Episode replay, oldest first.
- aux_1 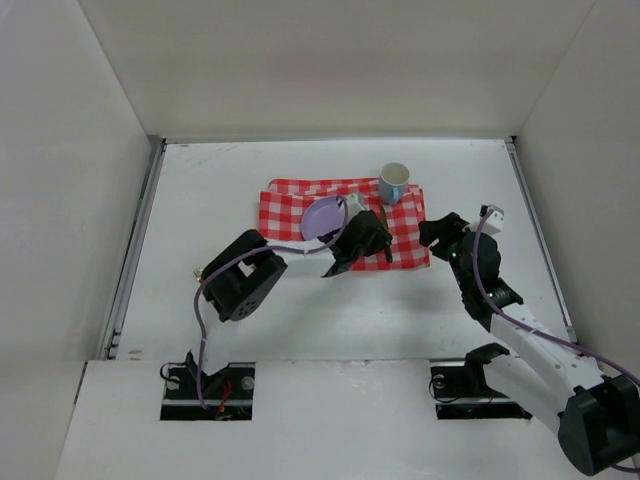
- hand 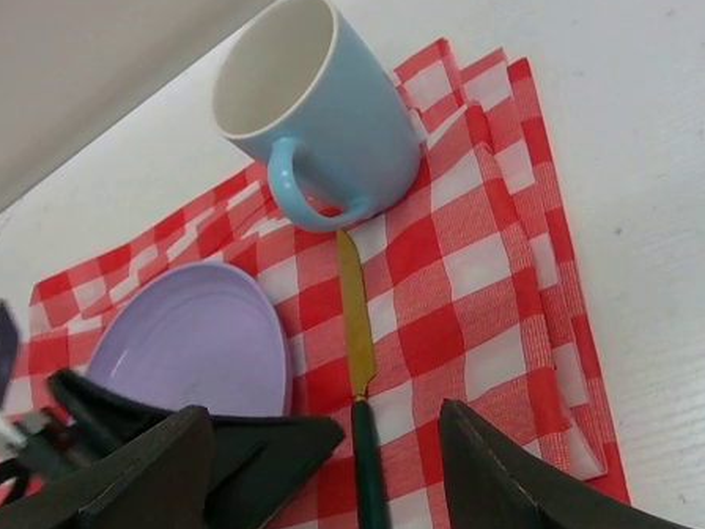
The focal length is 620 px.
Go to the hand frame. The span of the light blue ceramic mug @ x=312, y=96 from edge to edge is 7.7 cm.
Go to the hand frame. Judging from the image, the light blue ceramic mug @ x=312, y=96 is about 11.8 cm long.
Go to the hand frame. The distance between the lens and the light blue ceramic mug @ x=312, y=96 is 27.4 cm.
